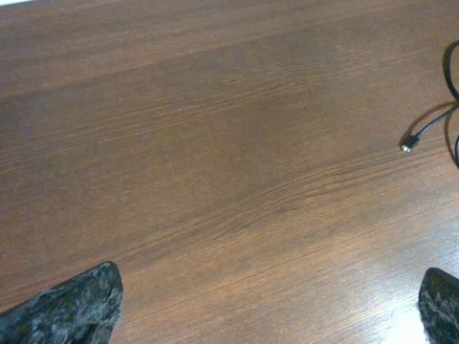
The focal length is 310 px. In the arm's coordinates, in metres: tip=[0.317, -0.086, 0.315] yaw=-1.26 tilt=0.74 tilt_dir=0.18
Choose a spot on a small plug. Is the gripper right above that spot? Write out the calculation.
Small plug: at (411, 141)
Spot straight below the gripper: (246, 265)
Offset right in the picture ≈ 0.248 m
Offset up in the picture ≈ 0.184 m
Picture right, in the arm's axes = (cos(yaw), sin(yaw)) = (cos(-1.26), sin(-1.26)) = (0.306, -0.952)
Picture up, in the arm's axes = (-sin(yaw), cos(yaw)) = (0.952, 0.306)
Move = offset right × picture right + offset up × picture up = 0.248 × (0.306, -0.952) + 0.184 × (0.952, 0.306) = (0.251, -0.180) m
New position = tip + move = (0.317, -0.086) + (0.251, -0.180) = (0.568, -0.266) m
Distance to move = √(0.251² + (-0.180)²) = 0.309 m
Lined up (within 0.02 m)? 0.309 ≥ 0.02, so no
